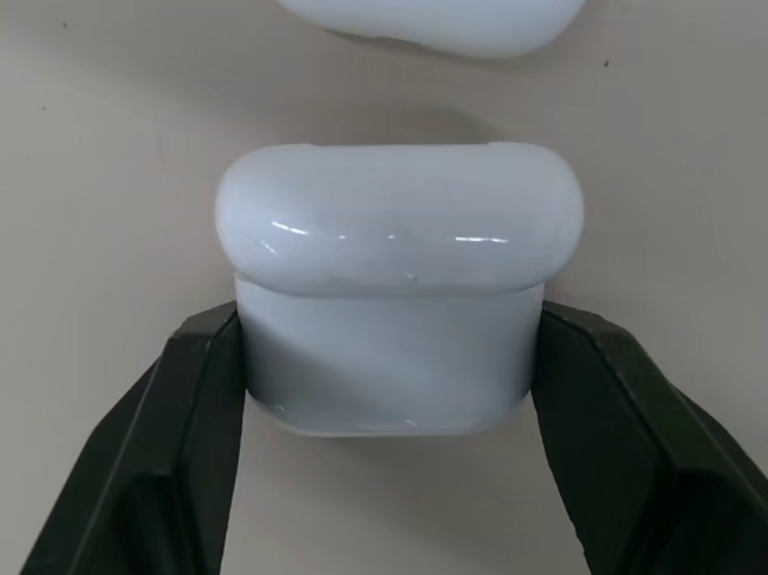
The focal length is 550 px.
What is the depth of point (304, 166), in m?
0.075
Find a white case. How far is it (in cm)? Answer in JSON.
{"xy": [393, 295], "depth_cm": 7.5}
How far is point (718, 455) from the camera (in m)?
0.061
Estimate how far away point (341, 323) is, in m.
0.082
